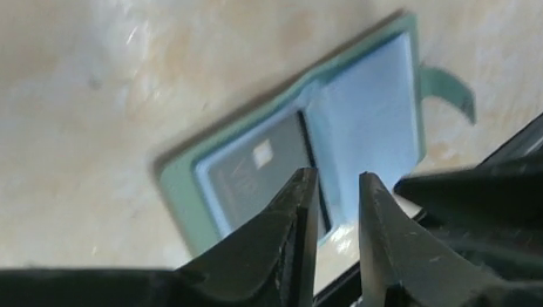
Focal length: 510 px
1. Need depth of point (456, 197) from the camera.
22.6 cm
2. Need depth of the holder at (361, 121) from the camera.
26.5 cm
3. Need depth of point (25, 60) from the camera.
16.6 cm
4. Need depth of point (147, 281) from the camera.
4.3 cm
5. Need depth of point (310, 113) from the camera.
23.9 cm
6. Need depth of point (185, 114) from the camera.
20.9 cm
